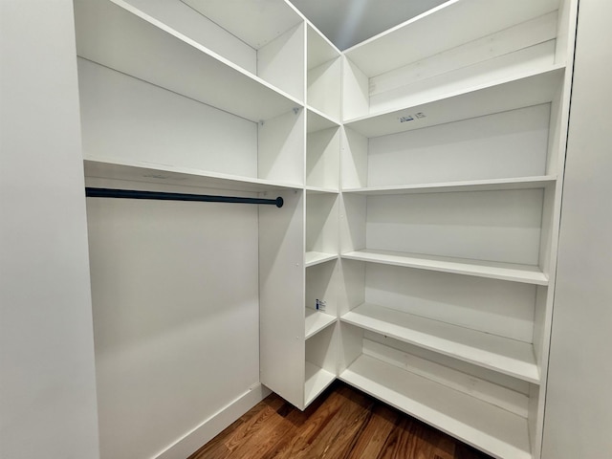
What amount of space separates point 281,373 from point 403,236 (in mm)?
1192

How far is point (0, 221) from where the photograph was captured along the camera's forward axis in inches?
17.9

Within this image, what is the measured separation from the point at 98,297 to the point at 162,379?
515 mm

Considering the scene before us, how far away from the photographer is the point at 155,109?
1.04 m

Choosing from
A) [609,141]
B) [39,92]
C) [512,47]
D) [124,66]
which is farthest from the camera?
[512,47]

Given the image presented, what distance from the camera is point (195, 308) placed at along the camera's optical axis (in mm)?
1235

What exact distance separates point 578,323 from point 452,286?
75 cm

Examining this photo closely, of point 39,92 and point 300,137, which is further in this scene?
point 300,137

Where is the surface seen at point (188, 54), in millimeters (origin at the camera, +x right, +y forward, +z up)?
(-415, 836, 622)

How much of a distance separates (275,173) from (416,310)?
4.26ft

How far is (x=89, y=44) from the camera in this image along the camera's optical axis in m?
0.78

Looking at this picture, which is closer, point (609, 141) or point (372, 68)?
point (609, 141)

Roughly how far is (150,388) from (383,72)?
7.55 feet

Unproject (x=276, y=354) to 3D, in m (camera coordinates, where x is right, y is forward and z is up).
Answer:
(-0.18, 1.48, -0.78)

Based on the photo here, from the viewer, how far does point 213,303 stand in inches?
51.8

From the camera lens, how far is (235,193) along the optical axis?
1.38 meters

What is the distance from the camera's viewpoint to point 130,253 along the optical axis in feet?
3.27

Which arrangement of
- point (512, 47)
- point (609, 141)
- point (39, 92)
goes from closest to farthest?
1. point (39, 92)
2. point (609, 141)
3. point (512, 47)

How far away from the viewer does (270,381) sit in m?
1.54

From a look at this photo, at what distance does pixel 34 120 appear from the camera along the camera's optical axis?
486 mm

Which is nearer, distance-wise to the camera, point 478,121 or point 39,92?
point 39,92

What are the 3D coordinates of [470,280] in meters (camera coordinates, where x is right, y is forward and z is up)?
(0.99, 1.41, -0.31)

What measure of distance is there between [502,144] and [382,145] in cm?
67
